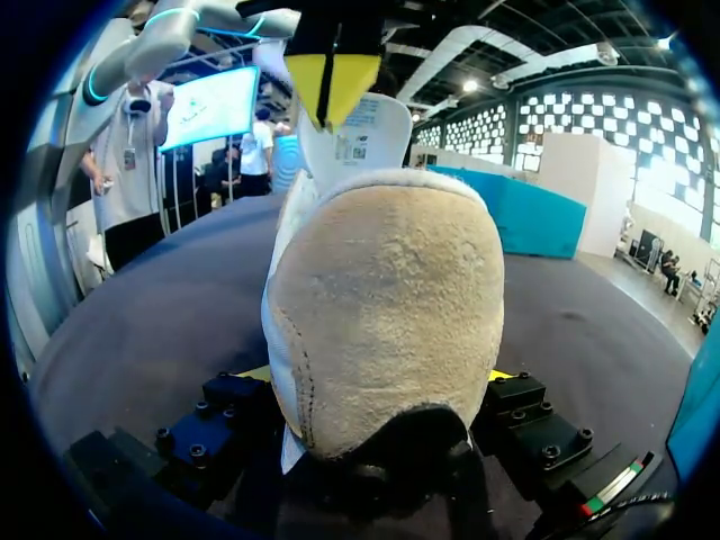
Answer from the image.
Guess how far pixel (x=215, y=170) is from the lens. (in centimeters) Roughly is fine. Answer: 256 cm.
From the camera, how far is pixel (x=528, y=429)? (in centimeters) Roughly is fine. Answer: Its depth is about 5 cm.
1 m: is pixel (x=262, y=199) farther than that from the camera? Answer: no
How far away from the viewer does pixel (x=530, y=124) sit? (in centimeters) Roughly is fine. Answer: Its depth is about 444 cm.
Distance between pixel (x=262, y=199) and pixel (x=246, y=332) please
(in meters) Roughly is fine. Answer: Best guess: 0.71 m.
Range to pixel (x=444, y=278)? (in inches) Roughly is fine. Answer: Pixel (x=444, y=278) sits about 2 in away.
